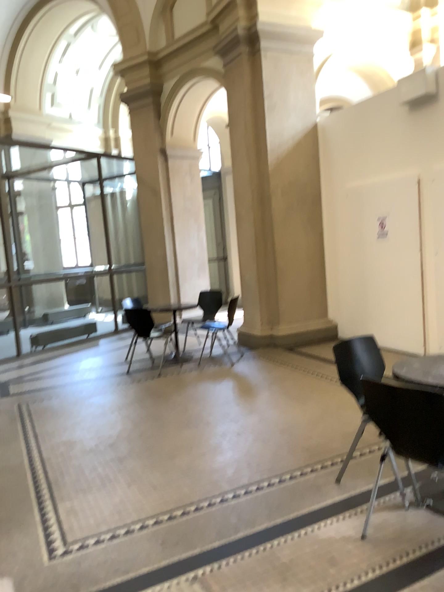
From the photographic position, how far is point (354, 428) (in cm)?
376

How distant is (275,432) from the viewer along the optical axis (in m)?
3.76

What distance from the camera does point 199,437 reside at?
3799 mm

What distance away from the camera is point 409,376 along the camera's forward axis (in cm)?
256

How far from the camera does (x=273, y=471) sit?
10.3 ft

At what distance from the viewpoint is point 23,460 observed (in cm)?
361

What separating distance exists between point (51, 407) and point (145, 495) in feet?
7.20

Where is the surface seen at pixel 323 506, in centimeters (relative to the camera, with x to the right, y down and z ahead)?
(55, 115, 266)

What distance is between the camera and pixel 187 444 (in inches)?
145

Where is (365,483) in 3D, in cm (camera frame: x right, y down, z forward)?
(83, 110, 286)

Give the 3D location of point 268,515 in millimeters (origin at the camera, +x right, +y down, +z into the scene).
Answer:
(244, 1191, 2641)

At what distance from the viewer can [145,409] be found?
4547mm

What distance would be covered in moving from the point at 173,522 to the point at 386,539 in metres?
1.09

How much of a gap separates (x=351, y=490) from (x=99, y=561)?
1408mm

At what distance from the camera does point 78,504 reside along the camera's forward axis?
2908 mm
